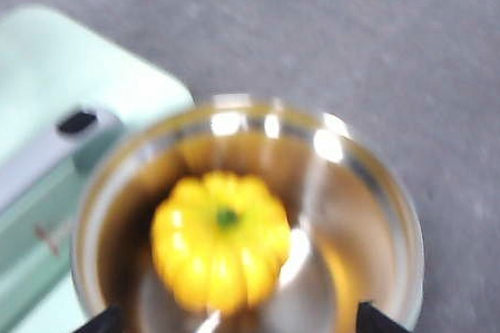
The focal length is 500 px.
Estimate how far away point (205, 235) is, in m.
0.261
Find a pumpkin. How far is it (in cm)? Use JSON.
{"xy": [219, 227], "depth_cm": 26.4}
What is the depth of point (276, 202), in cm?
28.2
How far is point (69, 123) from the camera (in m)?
0.268
